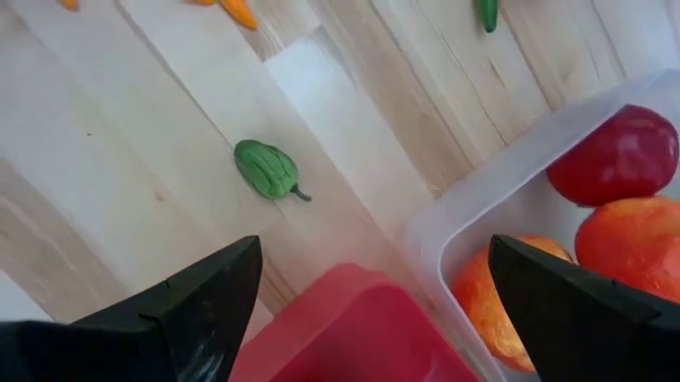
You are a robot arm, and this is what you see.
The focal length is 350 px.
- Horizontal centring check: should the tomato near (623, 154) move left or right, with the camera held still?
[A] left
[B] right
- A
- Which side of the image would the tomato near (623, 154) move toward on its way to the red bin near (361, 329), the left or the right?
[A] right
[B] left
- B
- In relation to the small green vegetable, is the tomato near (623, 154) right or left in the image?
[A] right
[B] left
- A
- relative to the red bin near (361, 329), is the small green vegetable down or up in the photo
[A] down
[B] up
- B
